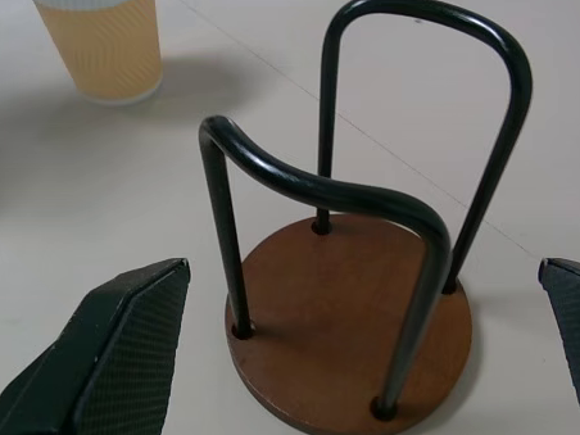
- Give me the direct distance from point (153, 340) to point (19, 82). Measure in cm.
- 32 centimeters
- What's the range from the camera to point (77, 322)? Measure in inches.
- 3 inches
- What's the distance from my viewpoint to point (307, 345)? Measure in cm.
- 21 centimeters
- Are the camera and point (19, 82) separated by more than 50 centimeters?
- no
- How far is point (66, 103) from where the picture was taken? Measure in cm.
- 33 centimeters
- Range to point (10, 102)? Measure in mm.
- 328 millimeters
